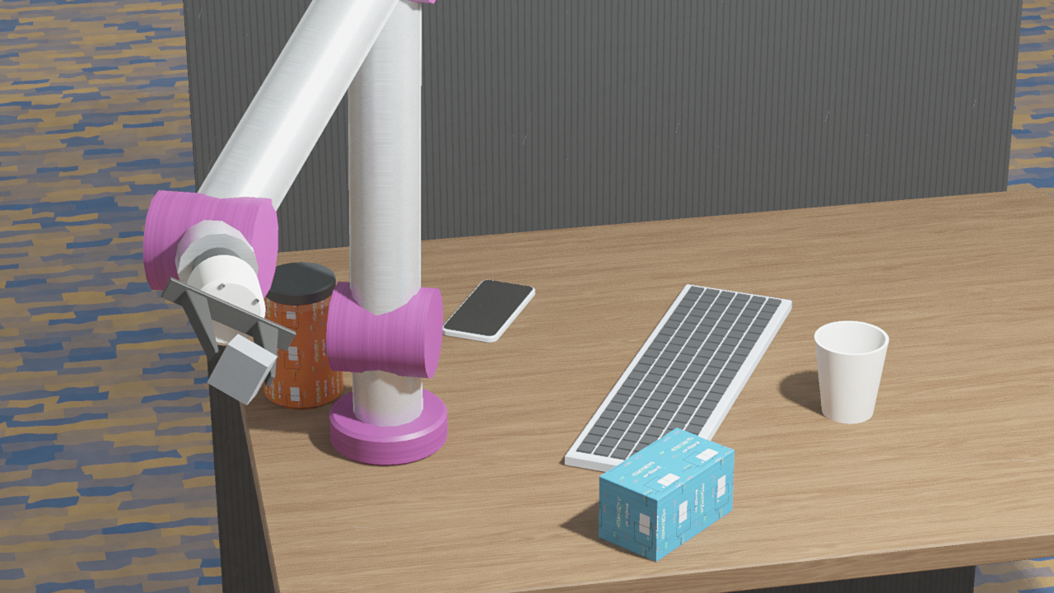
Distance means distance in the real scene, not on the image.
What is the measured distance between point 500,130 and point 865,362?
76.2 cm

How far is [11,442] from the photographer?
4.33m

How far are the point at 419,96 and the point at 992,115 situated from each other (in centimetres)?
111.6

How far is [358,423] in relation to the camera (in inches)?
109.73

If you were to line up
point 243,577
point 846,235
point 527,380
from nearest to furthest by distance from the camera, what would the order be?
point 527,380 < point 846,235 < point 243,577

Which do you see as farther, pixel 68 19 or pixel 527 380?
pixel 68 19

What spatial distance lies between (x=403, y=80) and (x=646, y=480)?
1.542ft

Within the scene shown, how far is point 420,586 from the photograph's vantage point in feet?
8.42

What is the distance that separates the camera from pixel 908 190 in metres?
3.55

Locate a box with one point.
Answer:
(665, 494)

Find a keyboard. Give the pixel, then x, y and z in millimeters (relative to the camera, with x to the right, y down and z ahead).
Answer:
(682, 374), at (173, 87, 2927)

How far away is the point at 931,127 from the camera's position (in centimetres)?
351.0

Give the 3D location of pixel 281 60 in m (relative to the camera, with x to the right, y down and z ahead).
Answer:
(-0.238, -0.229, 2.547)

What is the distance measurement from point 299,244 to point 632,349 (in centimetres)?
59.3

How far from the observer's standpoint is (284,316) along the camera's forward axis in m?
2.83

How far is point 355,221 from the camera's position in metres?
2.71

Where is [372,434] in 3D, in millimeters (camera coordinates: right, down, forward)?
(-163, 145, 2766)

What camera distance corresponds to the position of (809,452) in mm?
2798

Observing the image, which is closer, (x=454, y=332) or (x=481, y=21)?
(x=454, y=332)
